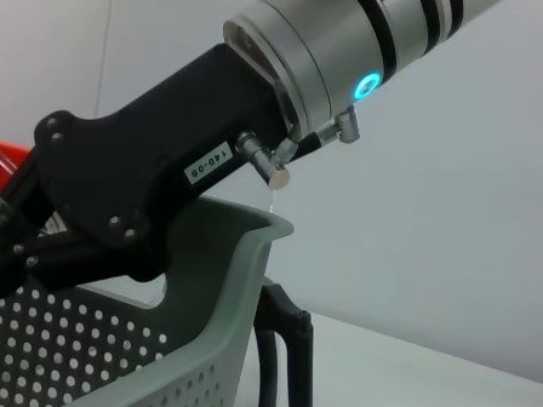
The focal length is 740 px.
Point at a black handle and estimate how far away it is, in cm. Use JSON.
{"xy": [279, 316], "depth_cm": 50.4}
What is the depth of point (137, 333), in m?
0.38
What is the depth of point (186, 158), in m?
0.30
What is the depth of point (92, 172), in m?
0.30
